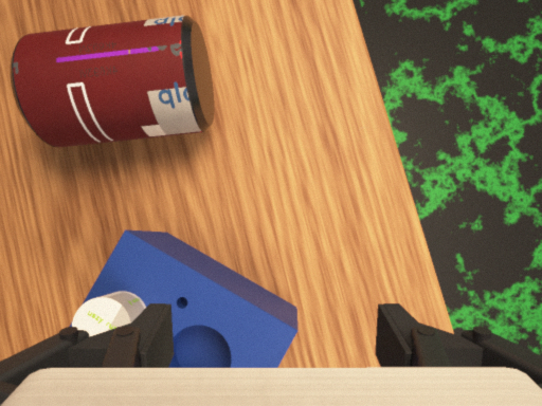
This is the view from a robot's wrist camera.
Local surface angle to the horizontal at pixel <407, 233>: 0 degrees
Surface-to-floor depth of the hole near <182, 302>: 0.009 metres
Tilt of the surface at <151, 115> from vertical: 34 degrees
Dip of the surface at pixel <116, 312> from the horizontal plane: 0 degrees
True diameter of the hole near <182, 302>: 0.006 metres
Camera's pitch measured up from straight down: 6 degrees
